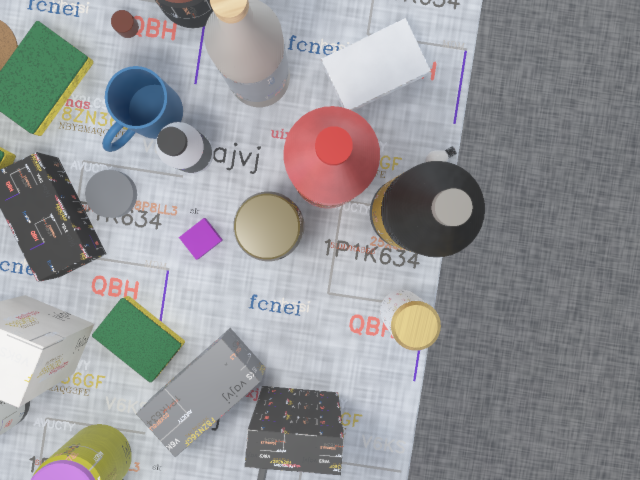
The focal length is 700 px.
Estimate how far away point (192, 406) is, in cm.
79.6
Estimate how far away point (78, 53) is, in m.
0.837
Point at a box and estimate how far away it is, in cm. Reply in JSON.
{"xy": [37, 347], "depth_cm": 71.0}
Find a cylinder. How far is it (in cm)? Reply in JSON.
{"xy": [124, 24], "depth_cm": 84.0}
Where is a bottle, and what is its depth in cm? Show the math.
Pixel: (429, 209)
Edges: (406, 172), (452, 253)
Size in the image = sqrt((452 - 406)^2 + (253 - 172)^2) = 93 px
True size: about 8.4 cm
Distance from the camera = focal length * true size / size in the image = 700 * 8.4 / 93 = 63.2 cm
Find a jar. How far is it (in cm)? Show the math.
Pixel: (268, 226)
Edges: (244, 202), (292, 250)
Size in the image = sqrt((292 - 244)^2 + (250 - 202)^2) = 68 px
True size: about 7.5 cm
Distance from the camera = focal length * true size / size in the image = 700 * 7.5 / 68 = 77.2 cm
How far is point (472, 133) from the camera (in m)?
1.676
